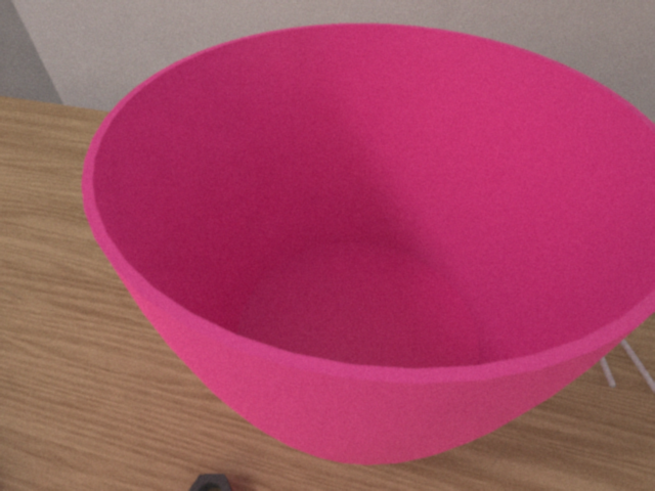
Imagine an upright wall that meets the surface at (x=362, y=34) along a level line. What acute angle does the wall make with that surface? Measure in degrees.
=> 2
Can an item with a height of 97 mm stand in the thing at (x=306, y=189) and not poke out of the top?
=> yep
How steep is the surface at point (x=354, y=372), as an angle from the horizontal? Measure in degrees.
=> 0
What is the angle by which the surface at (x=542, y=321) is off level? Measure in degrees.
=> 78
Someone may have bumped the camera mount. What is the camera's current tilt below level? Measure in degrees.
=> 47
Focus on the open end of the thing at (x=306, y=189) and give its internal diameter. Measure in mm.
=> 250
